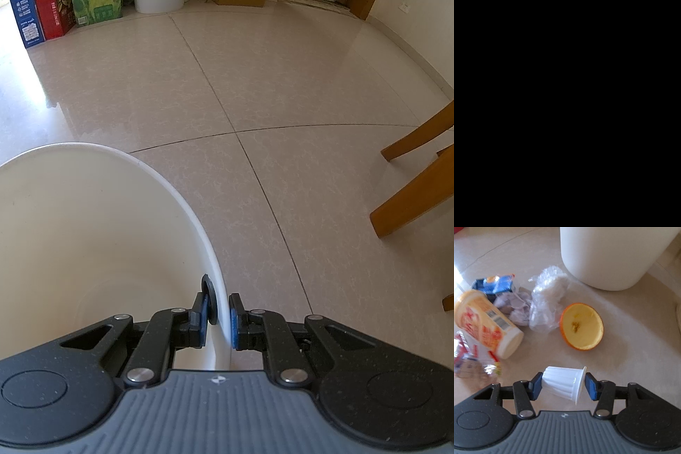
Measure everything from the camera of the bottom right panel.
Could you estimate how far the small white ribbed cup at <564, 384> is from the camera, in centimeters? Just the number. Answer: 12.2
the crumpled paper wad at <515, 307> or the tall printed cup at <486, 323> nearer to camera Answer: tall printed cup
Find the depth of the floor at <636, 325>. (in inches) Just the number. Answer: 9.1
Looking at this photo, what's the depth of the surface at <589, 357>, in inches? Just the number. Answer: 8.4
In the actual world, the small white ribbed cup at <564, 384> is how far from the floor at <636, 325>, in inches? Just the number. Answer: 7.5
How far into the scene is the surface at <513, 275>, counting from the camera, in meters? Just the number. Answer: 0.214
